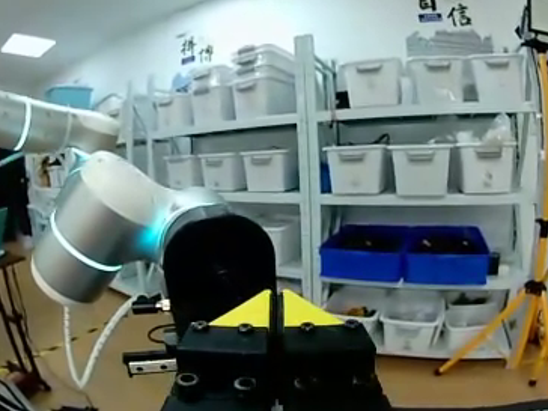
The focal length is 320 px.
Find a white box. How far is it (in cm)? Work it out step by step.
Position in the image: (270, 169)
Edges: (269, 149), (271, 190)
Span in pixels = sqrt((271 - 269)**2 + (190 - 149)**2) = 41 px
Real span ~ 22.6 cm
Distance = focal length * real span / span in pixels = 320 * 22.6 / 41 = 176.4 cm
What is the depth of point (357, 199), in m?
1.485
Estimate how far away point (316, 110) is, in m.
1.580
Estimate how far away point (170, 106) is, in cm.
201.3
